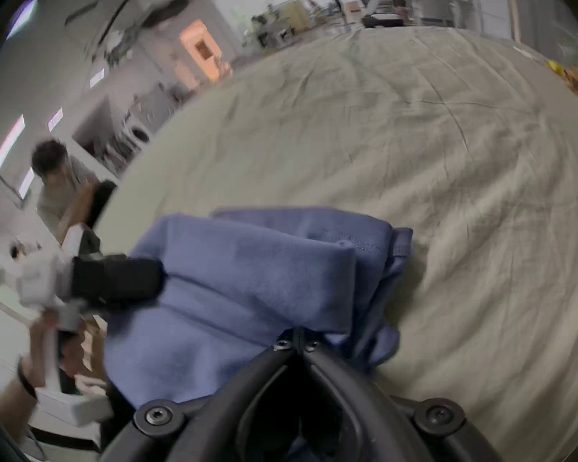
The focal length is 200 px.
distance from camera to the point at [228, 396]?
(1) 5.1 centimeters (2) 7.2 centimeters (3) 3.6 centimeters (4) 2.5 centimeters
1

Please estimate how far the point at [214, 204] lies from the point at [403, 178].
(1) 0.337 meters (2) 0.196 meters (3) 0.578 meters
2

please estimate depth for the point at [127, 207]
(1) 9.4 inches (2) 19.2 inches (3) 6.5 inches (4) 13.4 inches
2

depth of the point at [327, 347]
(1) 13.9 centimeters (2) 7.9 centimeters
2

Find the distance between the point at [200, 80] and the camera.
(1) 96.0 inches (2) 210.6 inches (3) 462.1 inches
2

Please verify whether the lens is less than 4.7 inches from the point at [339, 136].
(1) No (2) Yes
1

